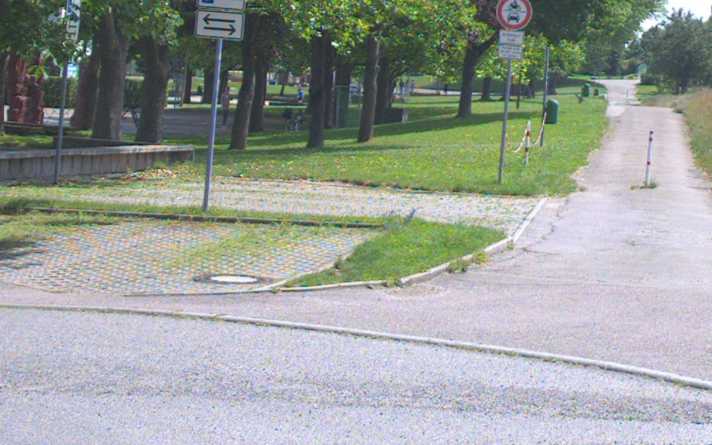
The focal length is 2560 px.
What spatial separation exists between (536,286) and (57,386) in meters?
10.4

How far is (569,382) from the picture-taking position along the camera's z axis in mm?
15840

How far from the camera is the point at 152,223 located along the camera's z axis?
96.4 feet

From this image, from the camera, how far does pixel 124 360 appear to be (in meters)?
17.0

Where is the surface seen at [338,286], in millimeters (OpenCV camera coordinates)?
(-166, 595, 24013)

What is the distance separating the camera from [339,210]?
33999 mm

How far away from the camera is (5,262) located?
1008 inches

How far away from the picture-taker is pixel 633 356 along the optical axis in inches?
688

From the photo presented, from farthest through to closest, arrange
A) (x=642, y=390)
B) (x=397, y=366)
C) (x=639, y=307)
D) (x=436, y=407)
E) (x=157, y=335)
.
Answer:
1. (x=639, y=307)
2. (x=157, y=335)
3. (x=397, y=366)
4. (x=642, y=390)
5. (x=436, y=407)

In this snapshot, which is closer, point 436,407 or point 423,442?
point 423,442

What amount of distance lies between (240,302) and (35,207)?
27.4 feet

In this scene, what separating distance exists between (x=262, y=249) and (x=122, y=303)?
5.22 m

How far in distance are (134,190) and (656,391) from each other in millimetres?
20834

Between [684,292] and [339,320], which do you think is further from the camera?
[684,292]

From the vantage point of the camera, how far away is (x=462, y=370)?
1661 centimetres

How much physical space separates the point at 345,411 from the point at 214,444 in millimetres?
1693

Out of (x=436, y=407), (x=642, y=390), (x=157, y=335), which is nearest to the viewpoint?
(x=436, y=407)

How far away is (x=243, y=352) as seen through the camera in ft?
58.6

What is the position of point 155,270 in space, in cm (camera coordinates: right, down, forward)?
(-197, 47, 2527)

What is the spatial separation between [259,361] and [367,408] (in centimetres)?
306

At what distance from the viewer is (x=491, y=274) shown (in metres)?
26.1

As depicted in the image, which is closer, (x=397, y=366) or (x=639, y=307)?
(x=397, y=366)

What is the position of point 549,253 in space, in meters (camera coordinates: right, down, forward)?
(2.17, 0.35, 28.70)
